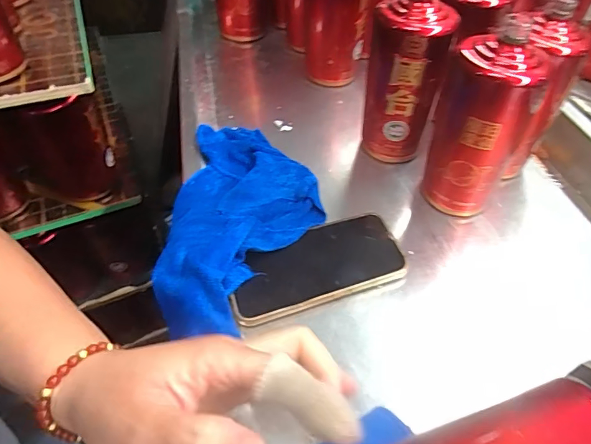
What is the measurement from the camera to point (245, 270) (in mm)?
373

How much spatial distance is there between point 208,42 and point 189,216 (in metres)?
0.378

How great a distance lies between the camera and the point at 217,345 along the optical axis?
24.2cm

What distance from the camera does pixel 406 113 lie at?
0.422m

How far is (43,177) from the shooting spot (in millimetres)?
623

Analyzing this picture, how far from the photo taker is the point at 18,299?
0.957 feet

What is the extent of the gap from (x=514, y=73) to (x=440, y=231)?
6.80 inches

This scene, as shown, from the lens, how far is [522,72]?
0.998ft

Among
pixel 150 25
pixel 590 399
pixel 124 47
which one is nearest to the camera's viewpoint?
pixel 590 399

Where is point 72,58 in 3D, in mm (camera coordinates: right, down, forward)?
(-260, -195, 510)

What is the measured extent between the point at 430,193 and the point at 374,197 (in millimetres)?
62

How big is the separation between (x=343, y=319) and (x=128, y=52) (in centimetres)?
189.9

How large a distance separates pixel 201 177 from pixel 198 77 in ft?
0.684

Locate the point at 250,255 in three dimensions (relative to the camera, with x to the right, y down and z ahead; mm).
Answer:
(-39, 28, 380)

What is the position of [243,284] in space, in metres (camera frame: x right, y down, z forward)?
(-0.043, 0.052, 0.367)

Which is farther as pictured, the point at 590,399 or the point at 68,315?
the point at 68,315

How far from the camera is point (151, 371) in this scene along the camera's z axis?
0.761 feet

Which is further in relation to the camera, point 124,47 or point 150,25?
point 150,25

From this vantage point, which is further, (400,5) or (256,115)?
(256,115)

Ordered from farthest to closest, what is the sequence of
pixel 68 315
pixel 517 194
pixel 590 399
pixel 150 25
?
1. pixel 150 25
2. pixel 517 194
3. pixel 68 315
4. pixel 590 399

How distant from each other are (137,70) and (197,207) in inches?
65.98

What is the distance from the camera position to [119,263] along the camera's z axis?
77.1 centimetres

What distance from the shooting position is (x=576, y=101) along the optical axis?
494mm
